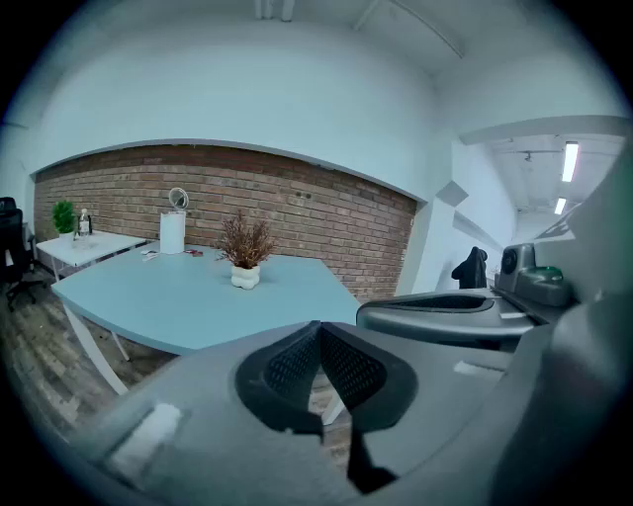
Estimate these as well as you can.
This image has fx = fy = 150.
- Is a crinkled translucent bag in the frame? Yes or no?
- No.
- Find a plant and give the pixel. If it isn't there, say "absent".
- (245, 252)
- Estimate depth: pixel (286, 319).
- About 0.395 m.
